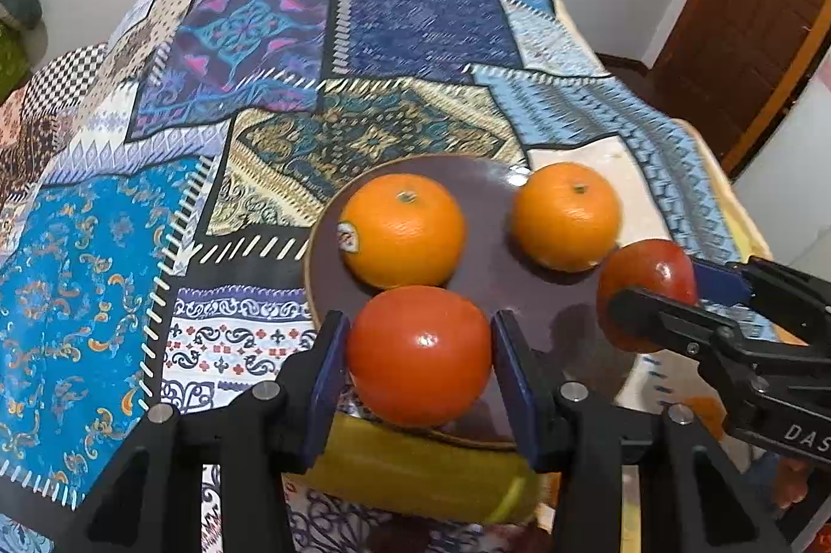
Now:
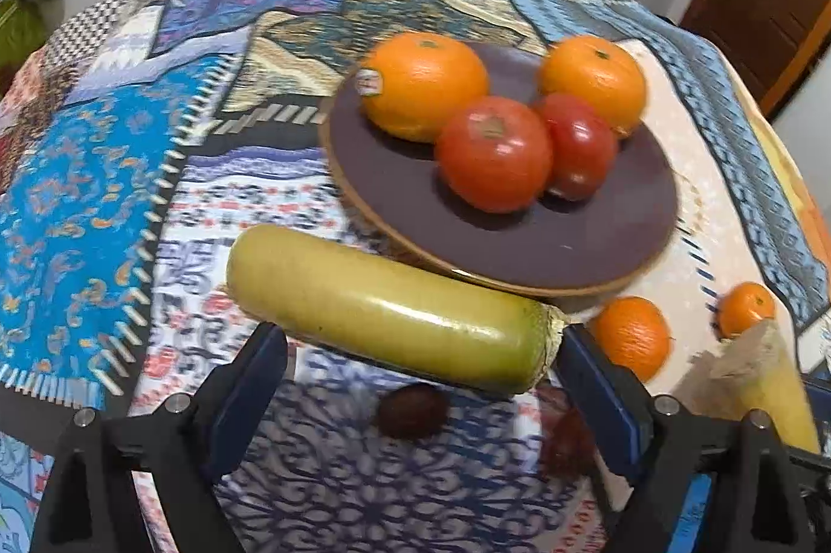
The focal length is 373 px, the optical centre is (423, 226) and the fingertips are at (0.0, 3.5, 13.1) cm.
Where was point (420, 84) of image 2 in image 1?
[395, 244]
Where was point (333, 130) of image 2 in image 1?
[314, 275]
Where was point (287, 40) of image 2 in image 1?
[264, 149]
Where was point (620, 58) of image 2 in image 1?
[596, 189]
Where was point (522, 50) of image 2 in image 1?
[499, 162]
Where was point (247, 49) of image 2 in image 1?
[225, 154]
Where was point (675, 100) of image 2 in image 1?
[648, 204]
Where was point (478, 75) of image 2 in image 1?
[453, 229]
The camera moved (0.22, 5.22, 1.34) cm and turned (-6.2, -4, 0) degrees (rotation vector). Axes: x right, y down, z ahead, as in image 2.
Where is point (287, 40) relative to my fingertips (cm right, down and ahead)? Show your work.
Same point in image 1: (264, 149)
Lens distortion: too large to triangulate
Estimated depth ≈ 23.2 cm
Right of the camera ≈ -9.8 cm
Down from the camera ≈ -13.4 cm
From the fingertips = (right, down, depth) - fingertips = (-9.8, -13.4, 23.2) - (0.0, 3.5, 13.1) = (-9.8, -16.9, 10.1) cm
Between the fingers? no
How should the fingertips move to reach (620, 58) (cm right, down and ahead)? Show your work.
Same point in image 1: (596, 189)
Lens distortion: too large to triangulate
Estimated depth ≈ 17.1 cm
Right of the camera ≈ 11.0 cm
Down from the camera ≈ -9.4 cm
From the fingertips = (right, down, depth) - fingertips = (11.0, -9.4, 17.1) - (0.0, 3.5, 13.1) = (11.0, -12.9, 4.0) cm
Between the fingers? no
